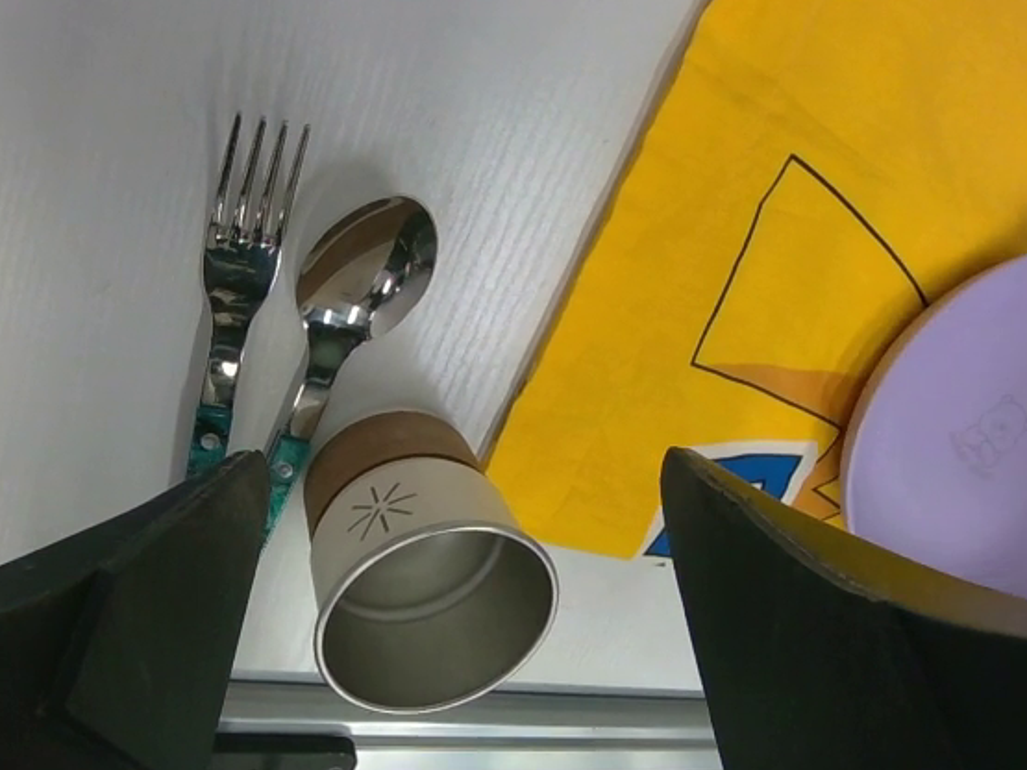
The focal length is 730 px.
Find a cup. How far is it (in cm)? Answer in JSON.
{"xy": [437, 595], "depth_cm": 27.6}
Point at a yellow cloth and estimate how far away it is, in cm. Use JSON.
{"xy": [837, 163], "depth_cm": 28.1}
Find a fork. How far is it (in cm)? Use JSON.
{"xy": [239, 261], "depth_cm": 23.1}
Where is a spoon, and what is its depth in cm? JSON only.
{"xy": [367, 271], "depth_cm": 22.8}
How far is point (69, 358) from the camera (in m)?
0.234
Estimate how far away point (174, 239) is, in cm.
22.7
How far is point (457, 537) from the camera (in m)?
0.287
